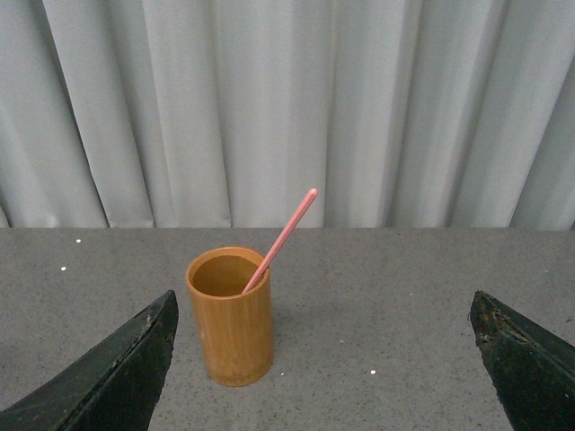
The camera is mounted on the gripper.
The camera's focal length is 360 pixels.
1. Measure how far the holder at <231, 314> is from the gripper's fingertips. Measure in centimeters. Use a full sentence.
The holder at <231, 314> sits 24.2 cm from the gripper's fingertips.
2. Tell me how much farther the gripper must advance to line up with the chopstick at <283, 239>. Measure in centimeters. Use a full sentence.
Looking down the gripper's axis, the fingertips are behind the chopstick at <283, 239> by 20.3 cm.
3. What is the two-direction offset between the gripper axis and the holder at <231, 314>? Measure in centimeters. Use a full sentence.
Aligning the claw with the holder at <231, 314> in the gripper's frame takes 6.0 cm left and 16.8 cm down.
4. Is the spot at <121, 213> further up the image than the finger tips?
Yes.
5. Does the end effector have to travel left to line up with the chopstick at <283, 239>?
Yes.
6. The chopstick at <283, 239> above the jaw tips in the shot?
Yes.
